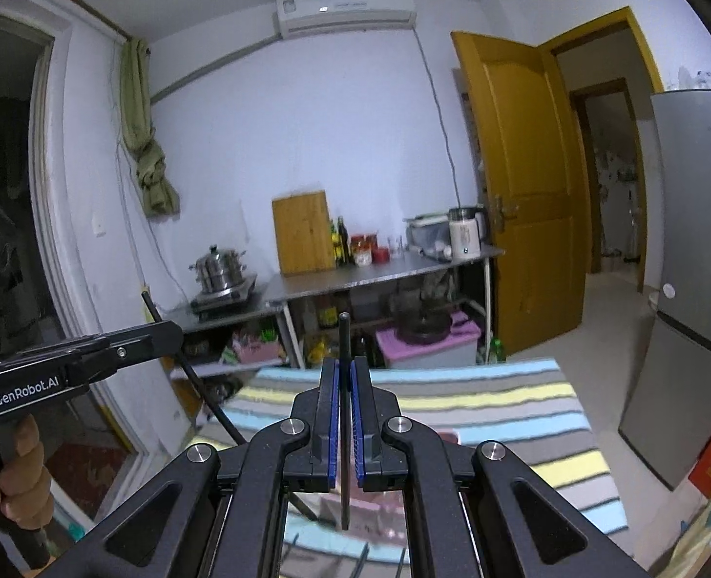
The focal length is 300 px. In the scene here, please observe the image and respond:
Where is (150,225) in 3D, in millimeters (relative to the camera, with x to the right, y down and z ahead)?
(-1181, -370, 1423)

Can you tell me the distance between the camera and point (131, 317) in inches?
44.83

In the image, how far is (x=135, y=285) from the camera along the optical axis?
121.5 centimetres

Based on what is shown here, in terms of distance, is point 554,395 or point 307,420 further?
point 554,395

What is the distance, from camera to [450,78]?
1504mm

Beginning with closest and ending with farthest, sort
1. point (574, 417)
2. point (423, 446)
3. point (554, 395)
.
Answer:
1. point (423, 446)
2. point (574, 417)
3. point (554, 395)

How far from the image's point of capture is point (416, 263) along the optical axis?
4.799ft

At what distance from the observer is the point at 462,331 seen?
1506mm

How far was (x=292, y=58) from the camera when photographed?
1.38 m

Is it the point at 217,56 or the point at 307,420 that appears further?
the point at 217,56

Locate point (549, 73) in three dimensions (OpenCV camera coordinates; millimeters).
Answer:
(1241, -1348, 1215)

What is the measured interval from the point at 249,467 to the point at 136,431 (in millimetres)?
1517

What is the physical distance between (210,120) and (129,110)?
51.8 centimetres

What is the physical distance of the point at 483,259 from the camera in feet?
4.61

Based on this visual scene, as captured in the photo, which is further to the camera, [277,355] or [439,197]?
[439,197]

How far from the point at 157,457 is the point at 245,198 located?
1.50m

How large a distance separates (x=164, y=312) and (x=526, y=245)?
82.39 inches

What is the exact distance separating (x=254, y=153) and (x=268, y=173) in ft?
0.50

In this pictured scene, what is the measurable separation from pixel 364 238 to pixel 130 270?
128.2 centimetres

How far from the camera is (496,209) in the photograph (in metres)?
1.42

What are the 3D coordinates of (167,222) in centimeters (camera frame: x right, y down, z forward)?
(-113.8, -40.8, 153.9)

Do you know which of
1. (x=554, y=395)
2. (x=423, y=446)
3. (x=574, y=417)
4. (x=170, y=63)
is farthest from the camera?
(x=170, y=63)

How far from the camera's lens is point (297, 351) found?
4.576 ft
